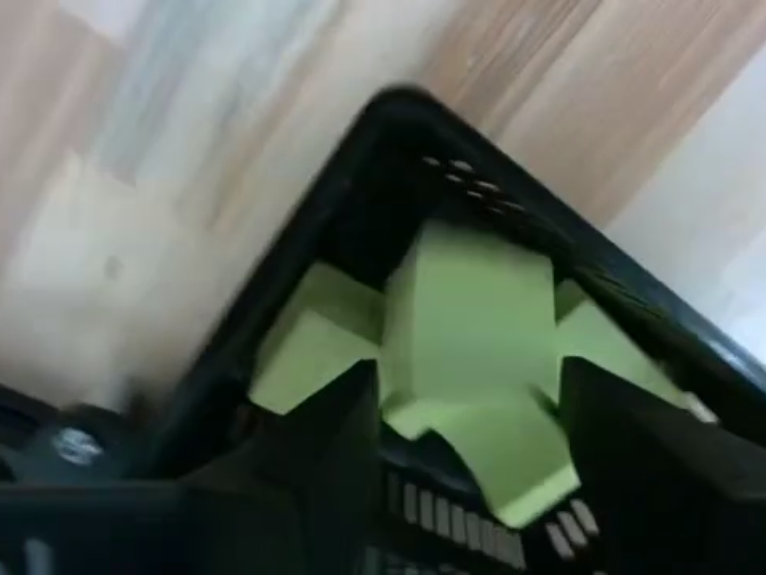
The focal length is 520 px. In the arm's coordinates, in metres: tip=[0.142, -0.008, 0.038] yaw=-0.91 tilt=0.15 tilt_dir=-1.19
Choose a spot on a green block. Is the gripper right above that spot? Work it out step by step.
Green block: pixel (326, 333)
Where the gripper would land: (469, 382)
Offset right in the picture ≈ -0.030 m
Offset up in the picture ≈ 0.006 m
Picture right, in the arm's axes = (cos(yaw), sin(yaw)) = (cos(-0.91), sin(-0.91)) = (0.614, -0.790)
Picture up, in the arm's axes = (-sin(yaw), cos(yaw)) = (0.790, 0.614)
Move = offset right × picture right + offset up × picture up = -0.030 × (0.614, -0.790) + 0.006 × (0.790, 0.614) = (-0.014, 0.027) m
Goal = tip + move = (0.142, -0.008) + (-0.014, 0.027) = (0.128, 0.019) m
Distance to move = √((-0.014)² + 0.027²) = 0.030 m
Lined up (within 0.02 m)? 0.030 ≥ 0.02, so no
